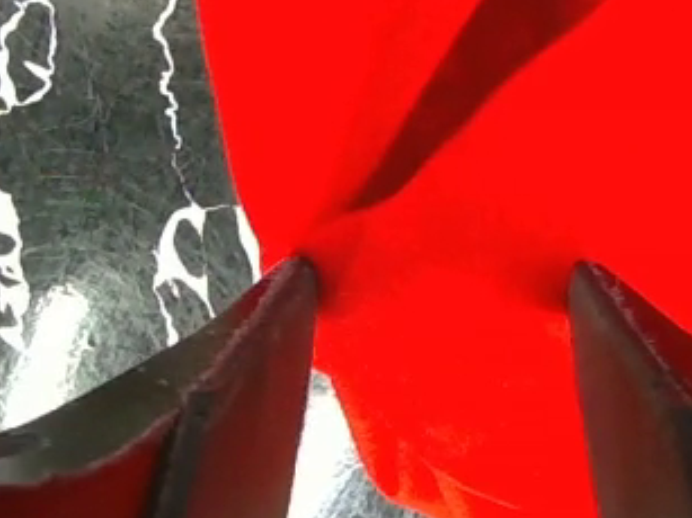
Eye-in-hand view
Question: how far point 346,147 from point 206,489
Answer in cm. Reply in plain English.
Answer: distance from point 346,147 to point 206,489 is roughly 7.5 cm

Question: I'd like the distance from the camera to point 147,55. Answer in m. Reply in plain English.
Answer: From where the picture was taken, point 147,55 is about 0.172 m away.

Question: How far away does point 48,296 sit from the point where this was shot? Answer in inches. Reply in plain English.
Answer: From the lens, point 48,296 is about 8.2 in away.

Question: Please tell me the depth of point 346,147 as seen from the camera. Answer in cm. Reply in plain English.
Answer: Point 346,147 lies at roughly 14.9 cm from the camera.

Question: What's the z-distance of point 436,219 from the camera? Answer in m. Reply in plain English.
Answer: The range from the camera to point 436,219 is 0.146 m.

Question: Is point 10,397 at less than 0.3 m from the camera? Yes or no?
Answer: Yes.

